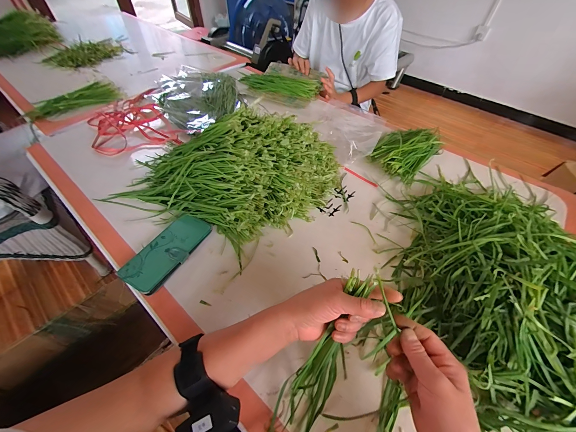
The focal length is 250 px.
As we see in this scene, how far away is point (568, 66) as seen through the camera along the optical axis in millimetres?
1831

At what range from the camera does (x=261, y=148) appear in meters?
0.46

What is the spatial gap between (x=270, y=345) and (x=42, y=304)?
4.623ft

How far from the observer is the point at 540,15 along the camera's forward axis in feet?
5.81

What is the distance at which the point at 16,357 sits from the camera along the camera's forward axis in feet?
2.40

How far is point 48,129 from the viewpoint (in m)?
0.69

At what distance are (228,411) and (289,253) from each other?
250mm

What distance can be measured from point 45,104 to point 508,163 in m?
2.24

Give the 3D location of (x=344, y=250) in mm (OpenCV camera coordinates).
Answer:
(106, 65, 472)

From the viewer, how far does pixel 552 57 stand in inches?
73.38

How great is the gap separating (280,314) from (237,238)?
21.6cm

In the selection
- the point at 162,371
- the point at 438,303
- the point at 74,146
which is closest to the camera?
the point at 162,371

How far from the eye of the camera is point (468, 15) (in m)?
2.03

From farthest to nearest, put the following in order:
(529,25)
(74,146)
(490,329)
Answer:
(529,25) > (74,146) > (490,329)

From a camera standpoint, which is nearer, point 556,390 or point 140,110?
point 556,390

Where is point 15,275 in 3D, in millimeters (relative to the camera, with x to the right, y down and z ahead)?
(-1159, 252, 1065)

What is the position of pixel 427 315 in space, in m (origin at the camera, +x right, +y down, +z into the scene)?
(0.213, 0.153, 0.384)

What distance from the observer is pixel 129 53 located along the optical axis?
1.09 m

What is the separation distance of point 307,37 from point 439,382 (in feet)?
3.90

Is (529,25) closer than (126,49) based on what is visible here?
No

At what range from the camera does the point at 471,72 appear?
2102mm

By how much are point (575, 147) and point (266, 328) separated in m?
2.74
